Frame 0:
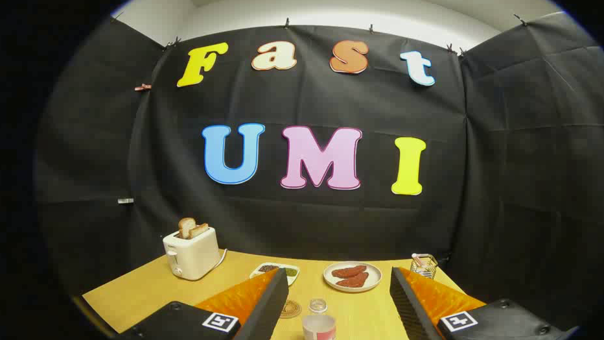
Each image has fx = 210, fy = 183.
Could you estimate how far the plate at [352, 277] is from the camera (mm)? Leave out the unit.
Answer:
595
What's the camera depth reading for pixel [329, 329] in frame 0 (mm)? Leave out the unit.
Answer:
258
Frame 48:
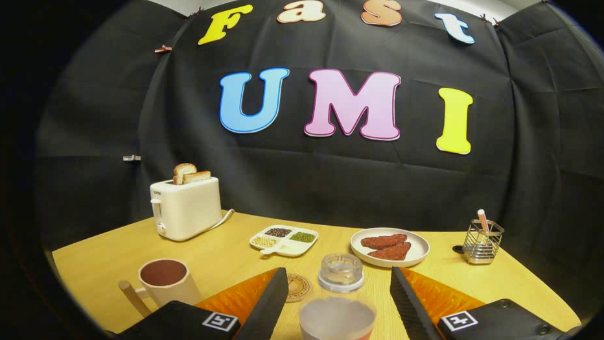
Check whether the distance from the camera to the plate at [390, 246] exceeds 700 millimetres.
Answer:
No.
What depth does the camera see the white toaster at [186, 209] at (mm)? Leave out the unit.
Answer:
502
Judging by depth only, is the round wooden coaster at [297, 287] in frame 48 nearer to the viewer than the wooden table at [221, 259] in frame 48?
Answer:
Yes.
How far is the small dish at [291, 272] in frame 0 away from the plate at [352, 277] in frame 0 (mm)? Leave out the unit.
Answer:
211
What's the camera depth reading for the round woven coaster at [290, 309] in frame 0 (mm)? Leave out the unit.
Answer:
427
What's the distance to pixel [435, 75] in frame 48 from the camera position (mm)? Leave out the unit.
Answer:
631
